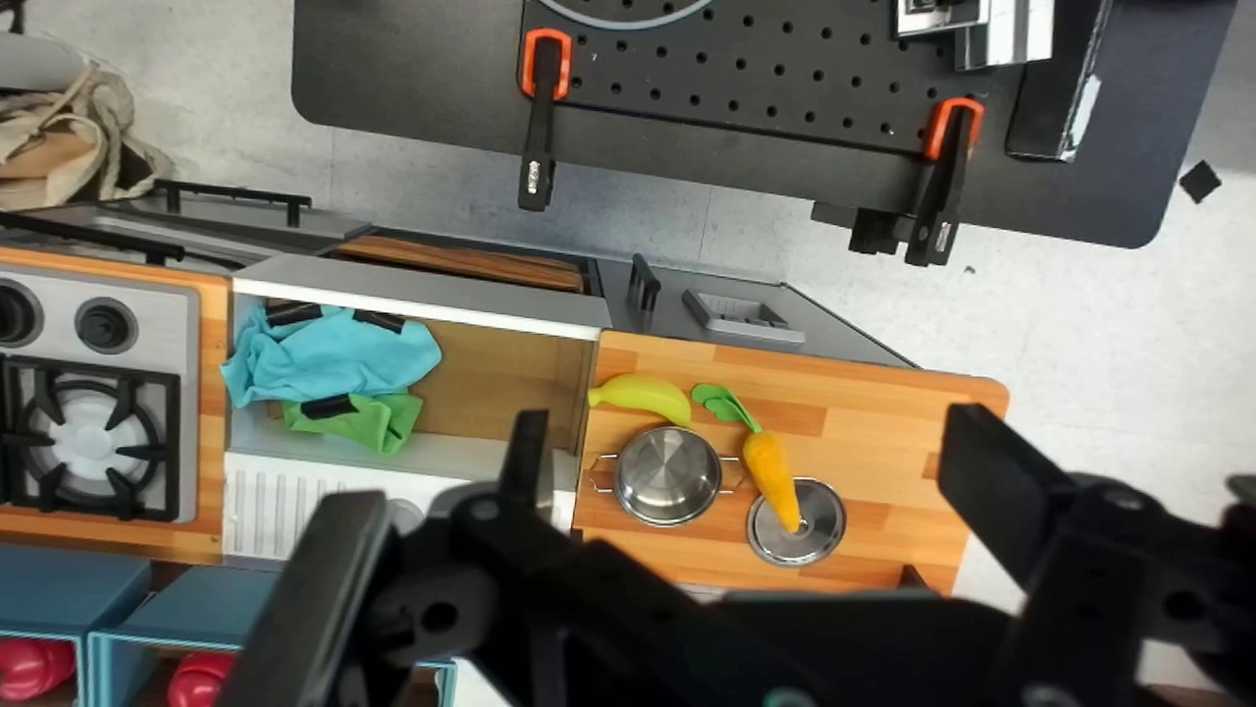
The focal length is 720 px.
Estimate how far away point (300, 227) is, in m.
0.991
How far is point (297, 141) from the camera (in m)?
1.169
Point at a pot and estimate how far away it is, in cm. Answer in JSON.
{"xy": [669, 473], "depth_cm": 69.3}
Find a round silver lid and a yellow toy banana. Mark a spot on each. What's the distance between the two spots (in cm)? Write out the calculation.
Round silver lid: pixel (823, 530), depth ≈ 72.6 cm
Yellow toy banana: pixel (642, 396), depth ≈ 65.7 cm
Gap across the image ≈ 23.1 cm
Depth gap = 72.6 - 65.7 = 6.9 cm
Total distance = √(gap across the image² + depth gap²) = √(23.1² + 6.9²) = 24.1 cm
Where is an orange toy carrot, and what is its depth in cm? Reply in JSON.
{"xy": [769, 473], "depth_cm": 67.7}
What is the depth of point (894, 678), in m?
0.084
